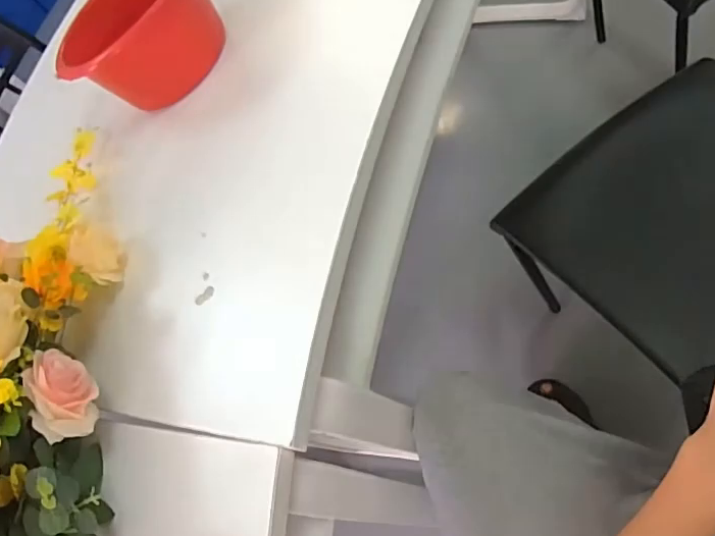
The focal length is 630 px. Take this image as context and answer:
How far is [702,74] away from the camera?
0.747 m

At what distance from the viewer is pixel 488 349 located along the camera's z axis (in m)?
1.156

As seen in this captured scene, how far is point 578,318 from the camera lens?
3.705 feet

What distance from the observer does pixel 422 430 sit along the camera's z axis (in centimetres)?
66.9

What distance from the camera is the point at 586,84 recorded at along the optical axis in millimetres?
1287

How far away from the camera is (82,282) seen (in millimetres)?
579

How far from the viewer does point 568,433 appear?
2.342 feet

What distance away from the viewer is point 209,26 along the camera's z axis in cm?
66.9

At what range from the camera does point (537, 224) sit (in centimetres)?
79.4
